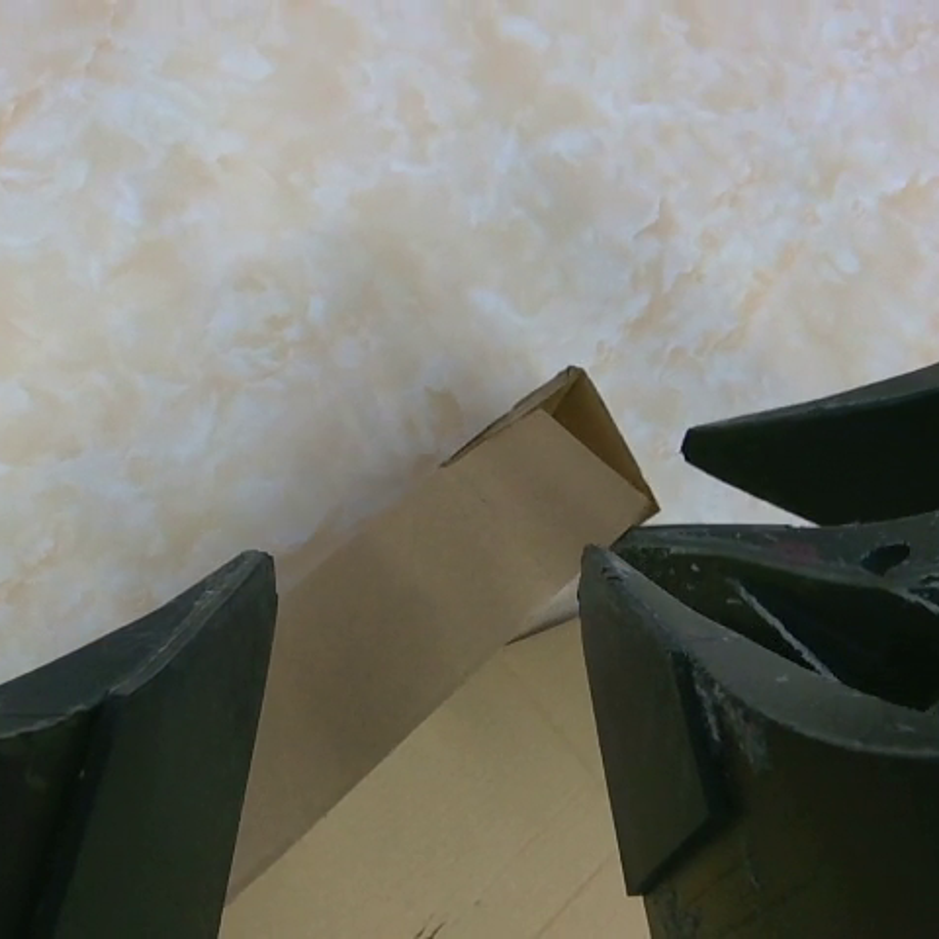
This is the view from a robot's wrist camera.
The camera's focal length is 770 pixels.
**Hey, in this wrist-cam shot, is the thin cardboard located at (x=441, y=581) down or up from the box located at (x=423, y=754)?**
Up.

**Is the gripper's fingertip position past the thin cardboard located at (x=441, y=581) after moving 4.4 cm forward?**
Yes.

